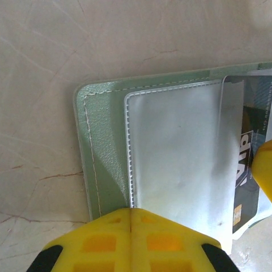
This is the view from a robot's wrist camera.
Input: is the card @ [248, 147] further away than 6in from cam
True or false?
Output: false
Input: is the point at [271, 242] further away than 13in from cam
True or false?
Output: false
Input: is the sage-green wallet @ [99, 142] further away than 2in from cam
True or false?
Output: true
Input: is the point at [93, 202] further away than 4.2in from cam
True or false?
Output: false
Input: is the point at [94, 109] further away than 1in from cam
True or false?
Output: true
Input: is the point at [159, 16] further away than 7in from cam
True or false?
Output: false
